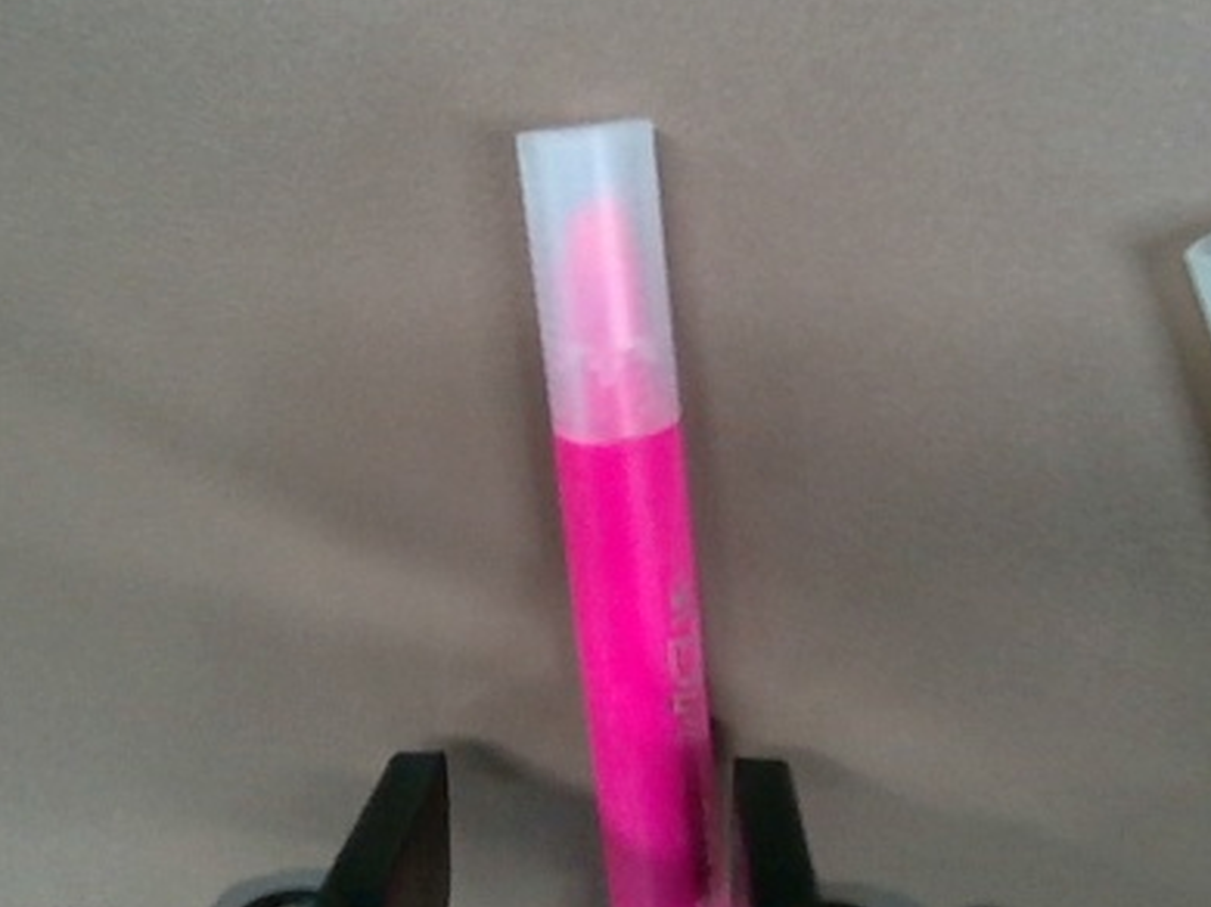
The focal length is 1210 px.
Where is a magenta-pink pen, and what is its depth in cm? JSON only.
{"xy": [591, 178], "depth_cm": 12.5}
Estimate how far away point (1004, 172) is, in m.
0.134
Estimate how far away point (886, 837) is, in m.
0.155
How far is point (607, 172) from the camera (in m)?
0.126
